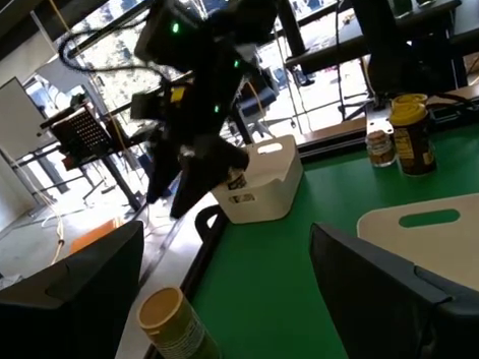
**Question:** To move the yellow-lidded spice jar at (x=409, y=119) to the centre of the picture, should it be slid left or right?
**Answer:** left

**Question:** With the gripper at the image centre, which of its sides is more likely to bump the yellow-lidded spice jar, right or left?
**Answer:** right

